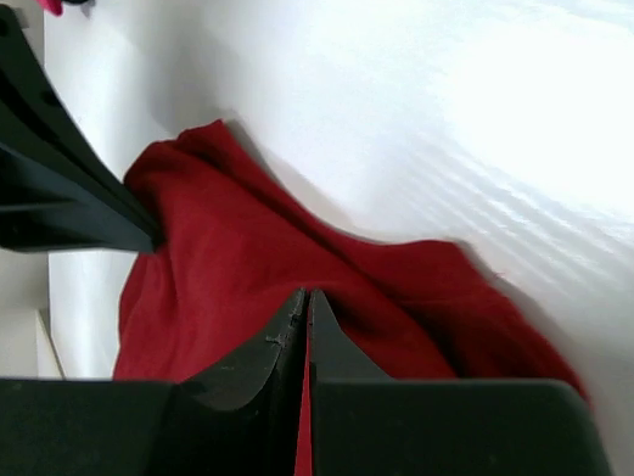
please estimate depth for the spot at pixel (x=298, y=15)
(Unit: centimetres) ~17.9 cm
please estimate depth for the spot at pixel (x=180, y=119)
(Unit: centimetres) ~27.3 cm
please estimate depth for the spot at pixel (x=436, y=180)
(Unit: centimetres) ~13.9 cm
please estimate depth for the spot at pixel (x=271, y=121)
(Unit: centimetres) ~20.2 cm
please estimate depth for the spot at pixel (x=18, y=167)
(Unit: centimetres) ~21.1 cm
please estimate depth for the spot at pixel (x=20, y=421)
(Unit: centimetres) ~3.3 cm
